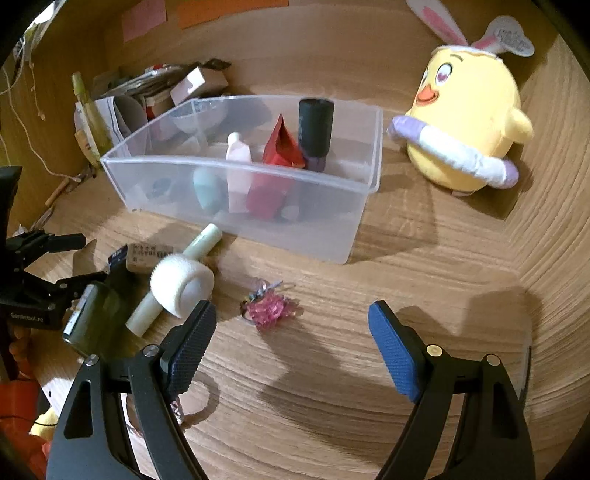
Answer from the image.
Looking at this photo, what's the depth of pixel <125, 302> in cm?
13.4 cm
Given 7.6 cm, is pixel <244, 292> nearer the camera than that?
nope
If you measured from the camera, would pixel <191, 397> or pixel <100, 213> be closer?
pixel <191, 397>
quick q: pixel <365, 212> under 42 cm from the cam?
yep
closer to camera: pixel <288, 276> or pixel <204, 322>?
pixel <204, 322>
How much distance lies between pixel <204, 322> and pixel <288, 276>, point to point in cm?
7.9 cm
